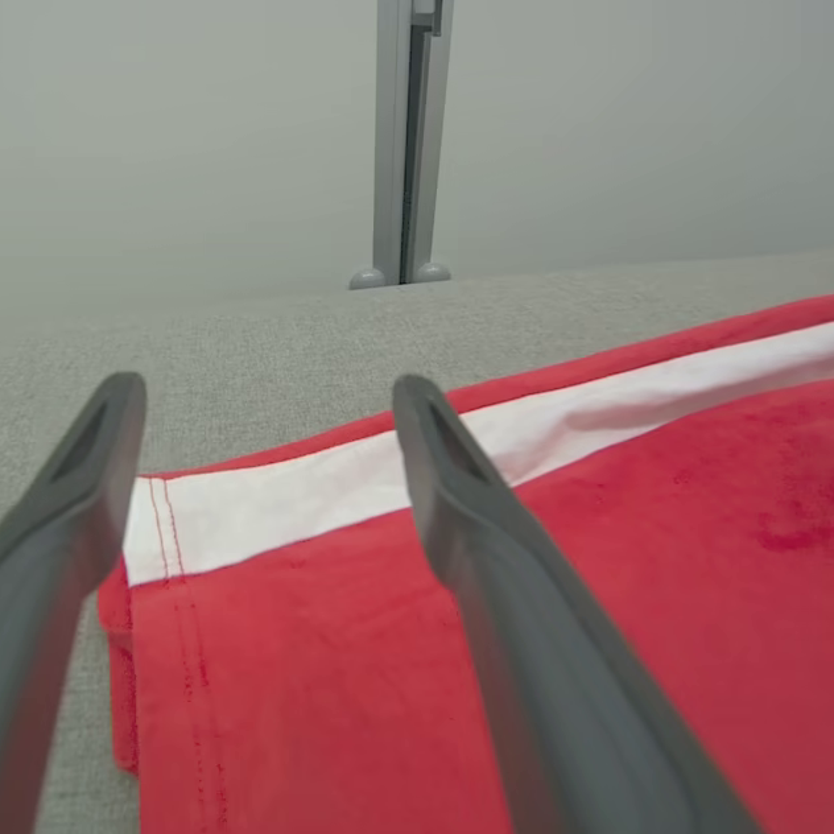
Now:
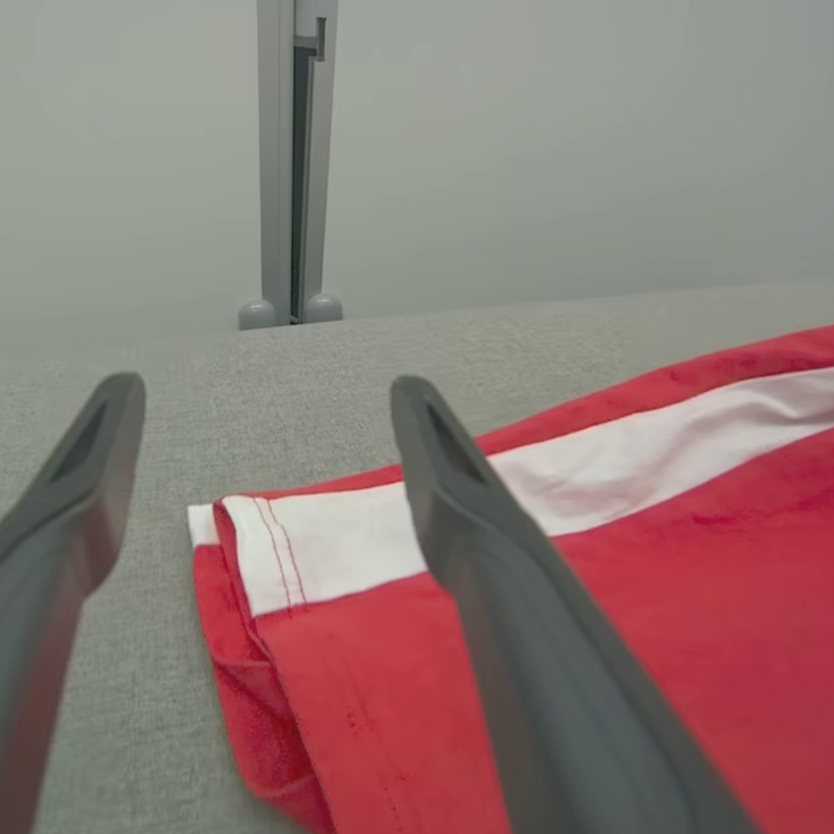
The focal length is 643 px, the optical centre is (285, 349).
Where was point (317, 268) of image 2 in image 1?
[427, 235]
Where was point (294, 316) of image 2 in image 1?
[402, 280]
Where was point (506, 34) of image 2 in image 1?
[621, 3]
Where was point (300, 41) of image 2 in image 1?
[417, 19]
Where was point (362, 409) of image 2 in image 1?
[496, 345]
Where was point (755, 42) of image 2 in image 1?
out of view
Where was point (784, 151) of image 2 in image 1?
out of view
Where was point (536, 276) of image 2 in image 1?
[646, 245]
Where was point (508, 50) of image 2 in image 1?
[623, 19]
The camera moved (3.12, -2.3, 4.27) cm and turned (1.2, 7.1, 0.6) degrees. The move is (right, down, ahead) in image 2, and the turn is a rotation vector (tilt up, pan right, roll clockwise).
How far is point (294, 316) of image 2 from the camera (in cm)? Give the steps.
Same point in image 1: (402, 280)
Lens distortion: small
With the camera's turn undone = (402, 280) rotated by (-1.2, -7.1, -0.6) degrees = (320, 294)
Disparity in x = 320 - 294 = 26 px
Pixels from centre = 320 - 285 = 35 px
Depth = (focal length * move right - pixels from centre * move ahead) / disparity = (643 * 3.12 - 35 * 4.27) / 26 = (2006.16 - 149.45) / 26 = 1856.71 / 26 = 71.4 cm
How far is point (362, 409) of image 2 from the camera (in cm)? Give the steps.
Same point in image 1: (496, 345)
Lens distortion: small
With the camera's turn undone = (496, 345) rotated by (-1.2, -7.1, -0.6) degrees = (411, 357)
Disparity in y = 357 - 409 = -52 px
Pixels from centre = 357 - 349 = 8 px
Depth = (focal length * move down - pixels from centre * move ahead) / disparity = (643 * (-2.3) - 8 * 4.27) / (-52) = (-1478.9 - 34.16) / (-52) = -1513.06 / (-52) = 29.1 cm
